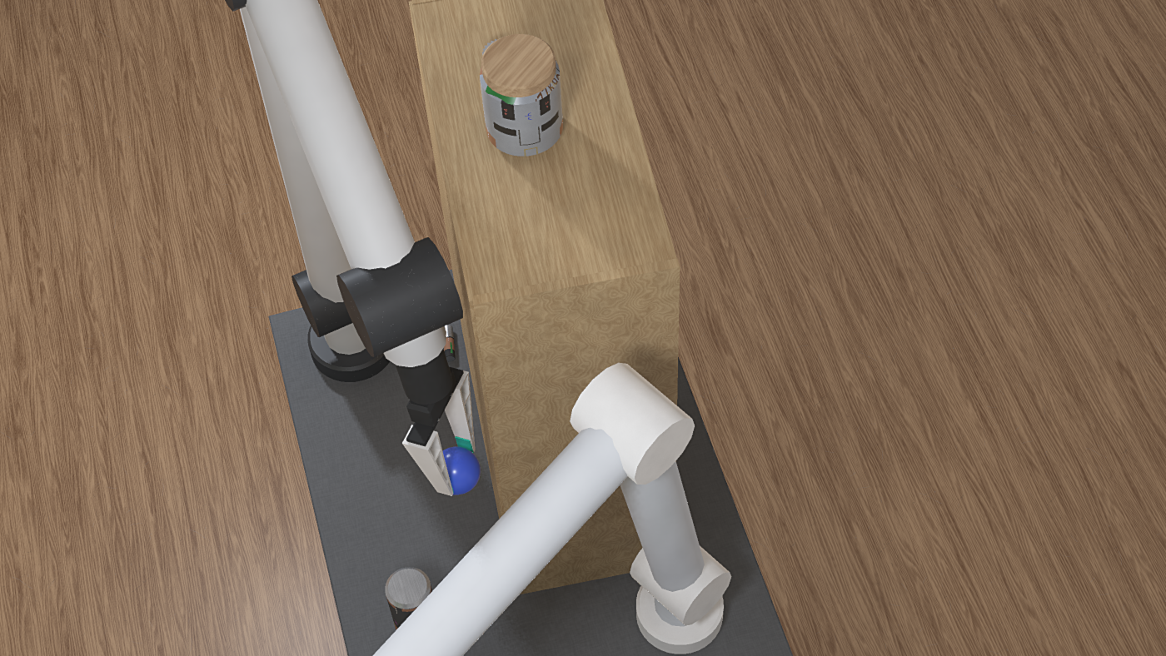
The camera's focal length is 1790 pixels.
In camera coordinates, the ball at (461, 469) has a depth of 6.4 ft.
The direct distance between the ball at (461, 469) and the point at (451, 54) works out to 1.5 ft.
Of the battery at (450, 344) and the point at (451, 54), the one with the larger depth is the battery at (450, 344).
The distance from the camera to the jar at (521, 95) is 5.6 ft.
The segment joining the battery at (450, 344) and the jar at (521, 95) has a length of 2.5 ft.
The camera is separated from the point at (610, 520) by 6.8 ft.
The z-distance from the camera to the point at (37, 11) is 13.1 ft.
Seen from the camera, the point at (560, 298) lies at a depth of 5.6 ft.
